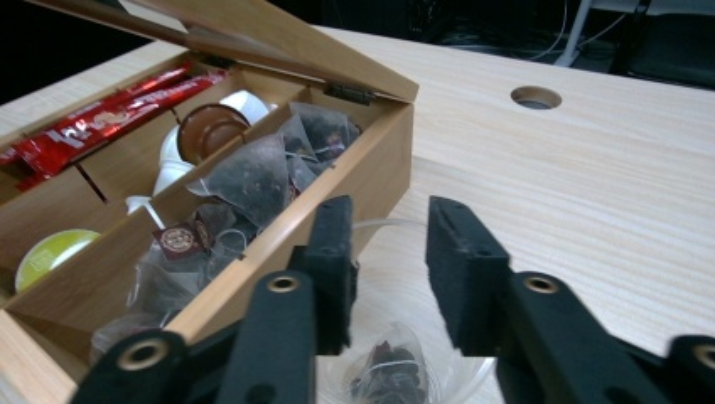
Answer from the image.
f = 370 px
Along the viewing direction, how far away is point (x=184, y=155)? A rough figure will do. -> Its depth is about 24 centimeters.
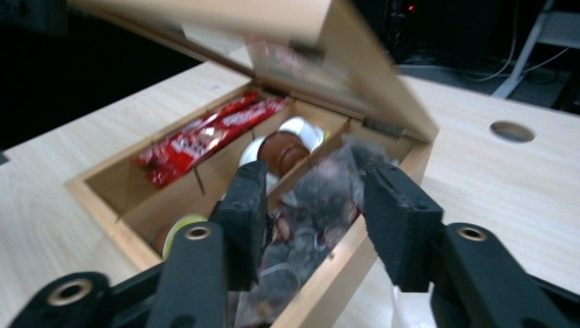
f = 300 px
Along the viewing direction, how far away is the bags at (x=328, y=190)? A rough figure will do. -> Its depth is about 23 centimeters.
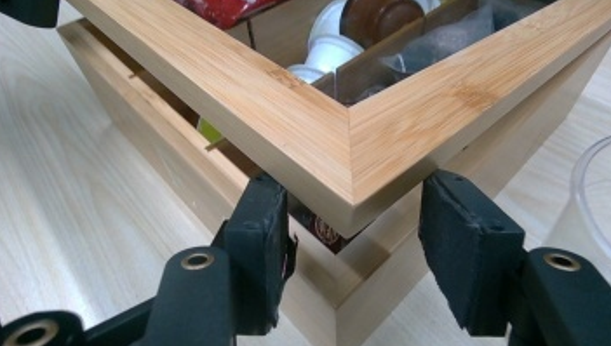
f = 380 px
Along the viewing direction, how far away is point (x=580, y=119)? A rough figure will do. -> Its depth is about 25 centimeters.
